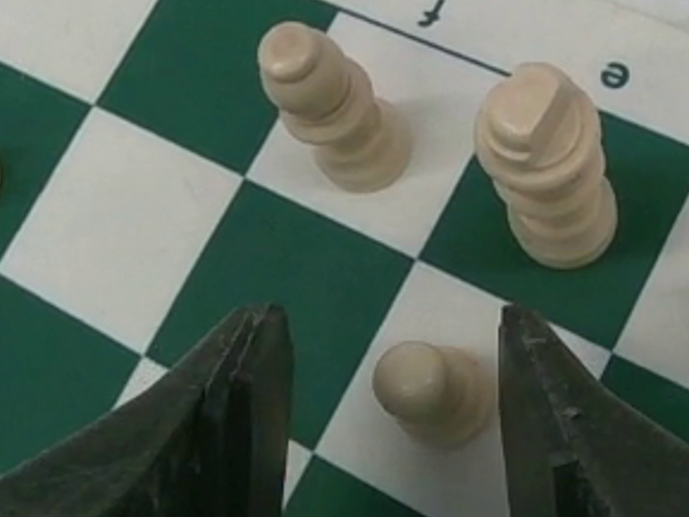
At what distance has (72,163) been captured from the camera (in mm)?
206

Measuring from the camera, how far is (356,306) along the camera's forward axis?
18.1cm

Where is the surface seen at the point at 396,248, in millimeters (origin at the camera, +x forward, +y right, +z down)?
(182, 10, -2)

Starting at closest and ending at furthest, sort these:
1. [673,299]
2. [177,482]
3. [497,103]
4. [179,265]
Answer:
1. [177,482]
2. [497,103]
3. [673,299]
4. [179,265]

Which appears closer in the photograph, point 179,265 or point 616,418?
point 616,418

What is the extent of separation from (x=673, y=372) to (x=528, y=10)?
0.230 ft

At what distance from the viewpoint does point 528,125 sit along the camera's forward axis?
0.402 ft

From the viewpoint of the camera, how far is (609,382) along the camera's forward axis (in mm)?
165

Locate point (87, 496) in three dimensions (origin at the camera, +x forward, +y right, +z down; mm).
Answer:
(84, -20, 18)

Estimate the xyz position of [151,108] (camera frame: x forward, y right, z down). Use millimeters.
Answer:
(204, -37, -29)

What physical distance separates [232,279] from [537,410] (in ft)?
0.309

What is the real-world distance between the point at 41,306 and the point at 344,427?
0.064 m

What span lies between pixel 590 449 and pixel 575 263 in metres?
0.081

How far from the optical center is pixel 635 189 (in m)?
0.171

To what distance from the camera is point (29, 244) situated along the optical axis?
0.669 ft

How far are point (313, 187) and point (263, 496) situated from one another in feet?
0.244

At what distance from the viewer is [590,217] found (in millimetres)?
158

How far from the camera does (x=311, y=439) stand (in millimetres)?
178

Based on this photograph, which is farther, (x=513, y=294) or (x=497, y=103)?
(x=513, y=294)

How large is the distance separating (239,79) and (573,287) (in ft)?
0.248

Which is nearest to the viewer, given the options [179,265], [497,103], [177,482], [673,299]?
[177,482]

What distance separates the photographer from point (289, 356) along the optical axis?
0.497ft

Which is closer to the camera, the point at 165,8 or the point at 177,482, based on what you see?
the point at 177,482
